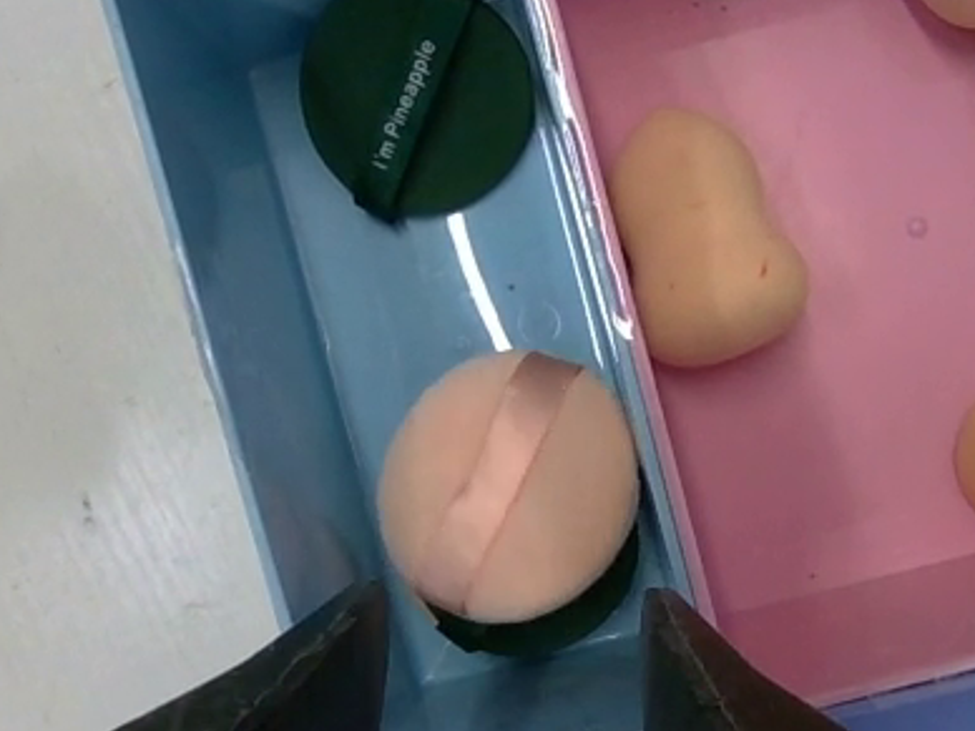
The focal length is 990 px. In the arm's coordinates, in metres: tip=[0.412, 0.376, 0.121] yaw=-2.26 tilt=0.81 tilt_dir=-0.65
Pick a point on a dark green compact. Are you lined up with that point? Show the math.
Dark green compact: pixel (418, 89)
Going straight down, the gripper lands at: (531, 559)
Offset right in the picture ≈ -0.026 m
Offset up in the picture ≈ 0.101 m
Picture right, in the arm's axes = (cos(yaw), sin(yaw)) = (cos(-2.26), sin(-2.26)) = (-0.636, -0.772)
Picture up, in the arm's axes = (-sin(yaw), cos(yaw)) = (0.772, -0.636)
Move = offset right * picture right + offset up * picture up = -0.026 * (-0.636, -0.772) + 0.101 * (0.772, -0.636) = (0.095, -0.044) m
Target = tip + move = (0.412, 0.376) + (0.095, -0.044) = (0.507, 0.332) m
Length of the move = sqrt(0.095^2 + (-0.044)^2) = 0.105 m
Lined up (within 0.02 m)? 0.105 >= 0.02, so no
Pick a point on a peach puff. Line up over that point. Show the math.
Peach puff: pixel (503, 488)
Going straight down, the gripper lands at: (531, 559)
Offset right in the picture ≈ -0.006 m
Offset up in the picture ≈ 0.014 m
Picture right, in the arm's axes = (cos(yaw), sin(yaw)) = (cos(-2.26), sin(-2.26)) = (-0.636, -0.772)
Picture up, in the arm's axes = (-sin(yaw), cos(yaw)) = (0.772, -0.636)
Move = offset right * picture right + offset up * picture up = -0.006 * (-0.636, -0.772) + 0.014 * (0.772, -0.636) = (0.015, -0.004) m
Target = tip + move = (0.412, 0.376) + (0.015, -0.004) = (0.427, 0.372) m
Length of the move = sqrt(0.015^2 + (-0.004)^2) = 0.016 m
Lined up before the move (within 0.02 m)? 0.016 < 0.02, so yes
